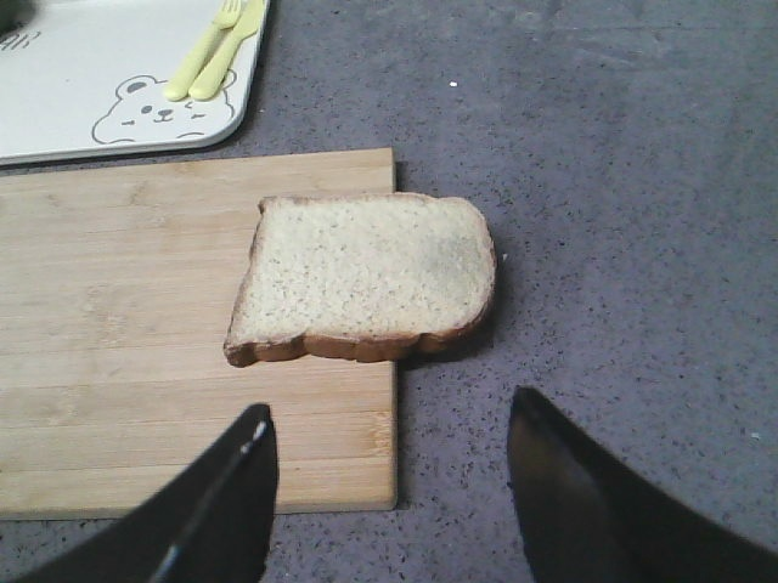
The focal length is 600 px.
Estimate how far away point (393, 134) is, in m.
0.45
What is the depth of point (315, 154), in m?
0.41
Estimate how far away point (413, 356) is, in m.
0.33
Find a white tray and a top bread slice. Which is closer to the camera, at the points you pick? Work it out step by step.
White tray: at (88, 66), depth: about 54.6 cm
Top bread slice: at (368, 278), depth: about 32.1 cm
Depths: 32.1 < 54.6
Closer: top bread slice
